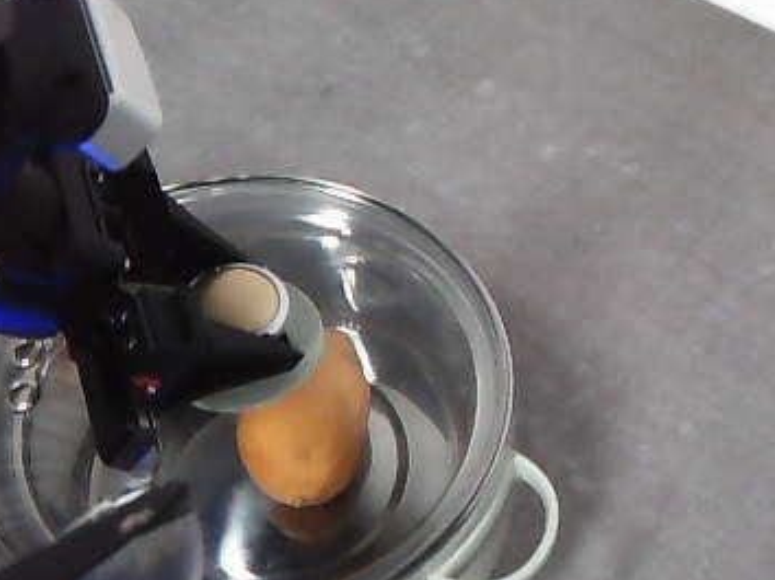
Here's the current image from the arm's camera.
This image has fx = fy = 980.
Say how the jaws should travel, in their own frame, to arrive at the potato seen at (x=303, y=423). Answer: 109 millimetres left; 149 millimetres down; 311 millimetres forward.
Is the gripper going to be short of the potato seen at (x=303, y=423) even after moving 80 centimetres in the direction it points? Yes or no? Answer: No.
